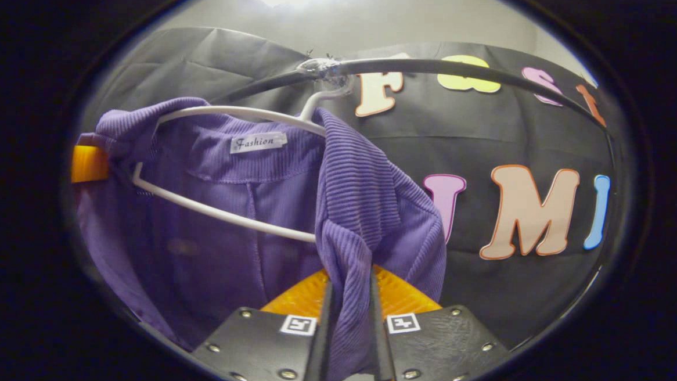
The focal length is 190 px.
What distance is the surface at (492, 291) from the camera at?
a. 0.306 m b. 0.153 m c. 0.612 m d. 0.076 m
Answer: a
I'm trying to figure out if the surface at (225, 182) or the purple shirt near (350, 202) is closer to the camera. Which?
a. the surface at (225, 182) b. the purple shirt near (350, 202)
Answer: b
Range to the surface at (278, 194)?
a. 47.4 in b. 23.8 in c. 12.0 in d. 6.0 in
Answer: d
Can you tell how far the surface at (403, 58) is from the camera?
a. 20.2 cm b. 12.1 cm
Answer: b
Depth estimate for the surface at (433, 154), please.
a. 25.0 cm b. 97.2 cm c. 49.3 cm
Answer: c
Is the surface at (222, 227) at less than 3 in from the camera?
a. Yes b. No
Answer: b
